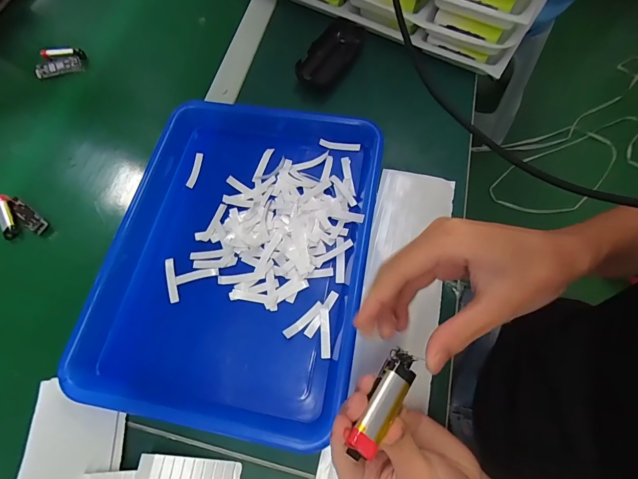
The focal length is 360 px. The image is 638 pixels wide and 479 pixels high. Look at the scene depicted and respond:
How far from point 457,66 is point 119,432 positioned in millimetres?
541

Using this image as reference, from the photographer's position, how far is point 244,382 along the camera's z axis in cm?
32.0

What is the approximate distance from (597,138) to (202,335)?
63.31 inches

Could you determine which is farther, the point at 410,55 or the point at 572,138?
the point at 572,138

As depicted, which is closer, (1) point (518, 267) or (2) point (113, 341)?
(1) point (518, 267)

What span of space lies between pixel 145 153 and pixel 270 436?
0.696 metres

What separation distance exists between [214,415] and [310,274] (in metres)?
0.147

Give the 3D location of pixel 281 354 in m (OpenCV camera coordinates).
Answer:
(-0.035, 0.106, 0.330)

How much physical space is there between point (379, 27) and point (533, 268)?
1.300 feet

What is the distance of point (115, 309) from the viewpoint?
360mm

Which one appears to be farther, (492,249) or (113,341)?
(113,341)

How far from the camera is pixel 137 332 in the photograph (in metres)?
0.341

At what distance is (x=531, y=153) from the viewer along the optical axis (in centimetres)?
133.4

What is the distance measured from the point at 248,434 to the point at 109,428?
12.8cm

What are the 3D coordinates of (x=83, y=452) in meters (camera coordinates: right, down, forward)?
(-0.193, 0.175, 0.293)

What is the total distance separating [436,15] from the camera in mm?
434

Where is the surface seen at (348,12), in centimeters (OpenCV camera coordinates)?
(4.1, -30.9, 48.7)

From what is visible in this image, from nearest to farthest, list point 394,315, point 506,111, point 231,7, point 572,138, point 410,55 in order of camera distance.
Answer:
1. point 394,315
2. point 410,55
3. point 231,7
4. point 506,111
5. point 572,138

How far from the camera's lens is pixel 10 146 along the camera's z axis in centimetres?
62.5

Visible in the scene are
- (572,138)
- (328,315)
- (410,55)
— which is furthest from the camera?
(572,138)

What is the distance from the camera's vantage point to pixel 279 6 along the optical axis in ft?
1.761

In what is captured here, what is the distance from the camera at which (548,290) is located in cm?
22.8

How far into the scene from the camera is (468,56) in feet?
1.451
